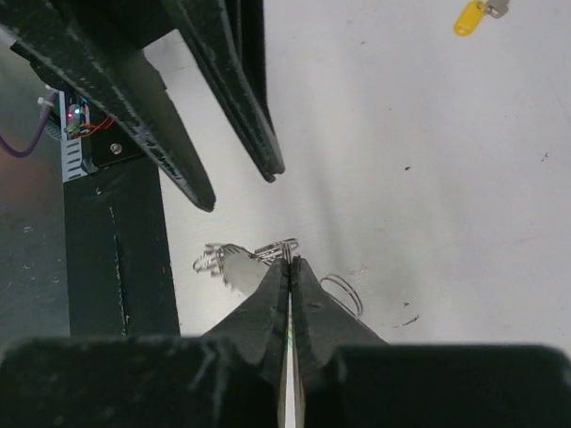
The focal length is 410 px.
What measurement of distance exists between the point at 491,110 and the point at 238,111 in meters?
0.389

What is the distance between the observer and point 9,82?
57.4 centimetres

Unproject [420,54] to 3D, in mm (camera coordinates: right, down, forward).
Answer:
(156, -185, 467)

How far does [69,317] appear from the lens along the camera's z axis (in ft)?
1.499

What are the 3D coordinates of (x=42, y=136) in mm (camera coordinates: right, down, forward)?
(-319, -101, 539)

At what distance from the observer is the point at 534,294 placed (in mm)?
372

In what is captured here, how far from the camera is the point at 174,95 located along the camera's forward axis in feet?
1.687

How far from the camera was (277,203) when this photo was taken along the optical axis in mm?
447

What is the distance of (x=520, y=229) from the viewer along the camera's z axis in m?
0.391

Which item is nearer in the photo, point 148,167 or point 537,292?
point 537,292

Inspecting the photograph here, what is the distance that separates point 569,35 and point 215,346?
0.555 meters

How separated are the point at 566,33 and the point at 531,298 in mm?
298

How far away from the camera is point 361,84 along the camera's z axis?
1.540 ft

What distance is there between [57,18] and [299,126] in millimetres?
364

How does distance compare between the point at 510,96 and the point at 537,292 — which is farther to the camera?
the point at 510,96

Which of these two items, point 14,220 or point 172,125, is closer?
point 172,125

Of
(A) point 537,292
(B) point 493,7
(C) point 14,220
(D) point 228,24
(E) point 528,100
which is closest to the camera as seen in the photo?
(D) point 228,24

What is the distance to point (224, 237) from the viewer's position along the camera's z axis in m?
0.448

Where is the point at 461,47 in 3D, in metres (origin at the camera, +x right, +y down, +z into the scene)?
(0.201, -0.190, 0.458)

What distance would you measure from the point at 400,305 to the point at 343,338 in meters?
0.338

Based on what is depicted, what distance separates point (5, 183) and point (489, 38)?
2.032 ft

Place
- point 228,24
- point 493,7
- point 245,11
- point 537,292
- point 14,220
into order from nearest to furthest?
point 228,24, point 245,11, point 537,292, point 493,7, point 14,220

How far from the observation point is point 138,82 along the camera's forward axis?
0.143 m
